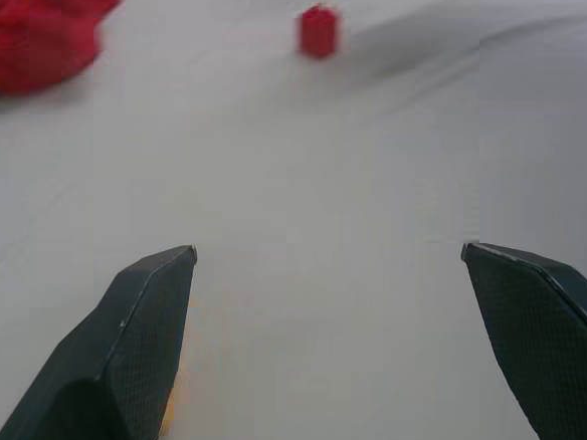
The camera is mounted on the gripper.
How far off is the red cube at 317,31 from whoever took this picture (cm)? Leave out the unit.
=> 39.6
How far from the camera would you say the spot at pixel 458,76 is (cm)? Leave out the unit.
=> 38.1
what is distance of the spot at pixel 445,77 to the camera
Give it in cm. Leave out the unit.
=> 38.0
